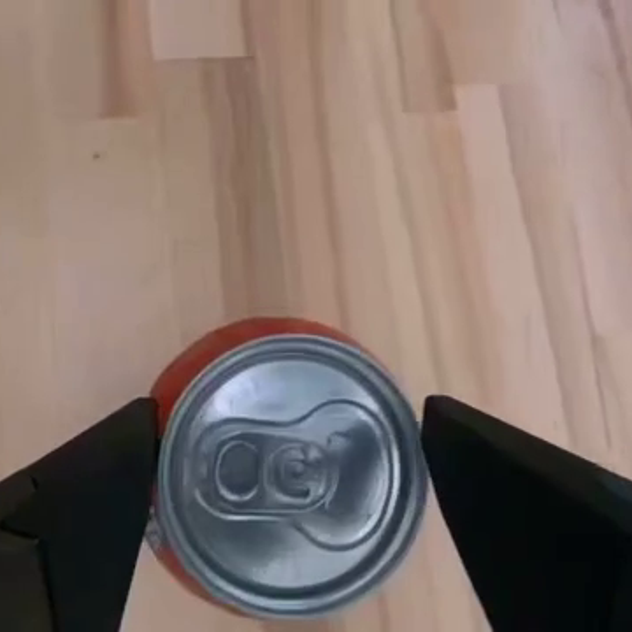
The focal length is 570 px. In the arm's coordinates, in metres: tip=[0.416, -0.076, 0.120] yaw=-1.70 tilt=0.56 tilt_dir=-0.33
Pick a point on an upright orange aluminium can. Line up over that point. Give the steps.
Upright orange aluminium can: pixel (287, 473)
Going straight down, the gripper lands at: (296, 416)
Error right in the image ≈ -0.002 m
Error up in the image ≈ -0.010 m
Image right, in the arm's axes = (cos(yaw), sin(yaw)) = (cos(-1.70), sin(-1.70)) = (-0.129, -0.992)
Image up, in the arm's axes = (-sin(yaw), cos(yaw)) = (0.992, -0.129)
Move = error right × image right + error up × image up = -0.002 × (-0.129, -0.992) + (-0.010) × (0.992, -0.129) = (-0.010, 0.003) m
New position = tip + move = (0.416, -0.076) + (-0.010, 0.003) = (0.406, -0.073) m
Length of the move = √((-0.010)² + 0.003²) = 0.010 m
Lined up already (within 0.02 m)? 0.010 < 0.02, so yes
